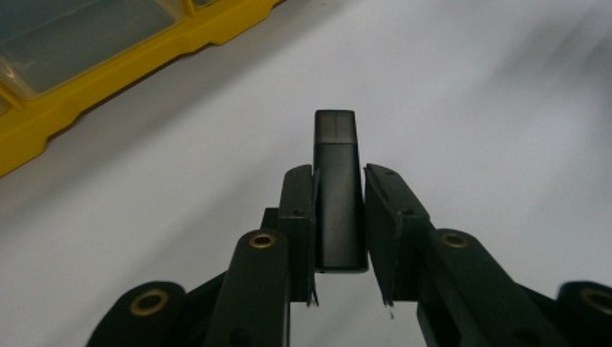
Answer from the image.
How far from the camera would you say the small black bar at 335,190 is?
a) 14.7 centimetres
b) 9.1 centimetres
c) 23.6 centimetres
b) 9.1 centimetres
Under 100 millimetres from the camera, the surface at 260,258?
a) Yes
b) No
a) Yes
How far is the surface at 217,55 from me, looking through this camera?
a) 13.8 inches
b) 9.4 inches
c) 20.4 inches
b) 9.4 inches
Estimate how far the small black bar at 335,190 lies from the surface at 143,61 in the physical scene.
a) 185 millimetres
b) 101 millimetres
a) 185 millimetres
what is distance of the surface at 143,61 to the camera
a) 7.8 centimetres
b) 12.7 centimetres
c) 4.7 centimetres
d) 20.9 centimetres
d) 20.9 centimetres
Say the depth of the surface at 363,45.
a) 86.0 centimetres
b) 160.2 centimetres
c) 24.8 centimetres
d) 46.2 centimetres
c) 24.8 centimetres
